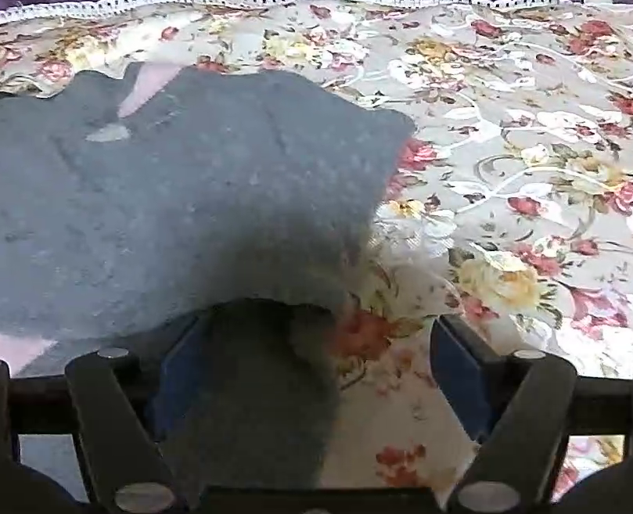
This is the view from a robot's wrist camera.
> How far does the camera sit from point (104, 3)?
Roughly 41.4 centimetres.
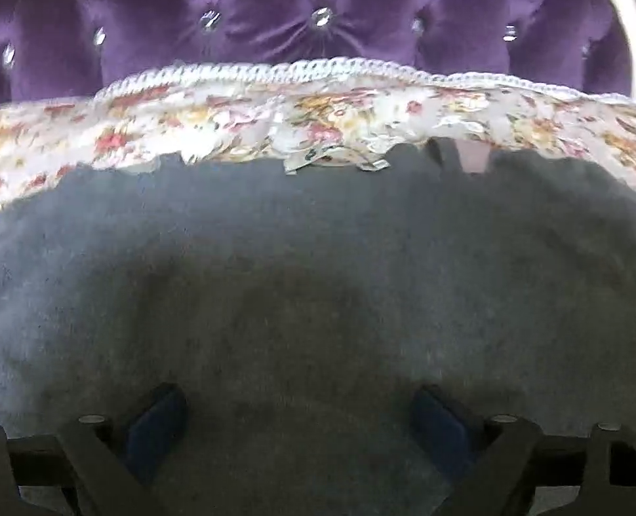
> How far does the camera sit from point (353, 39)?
Roughly 37.5 centimetres.
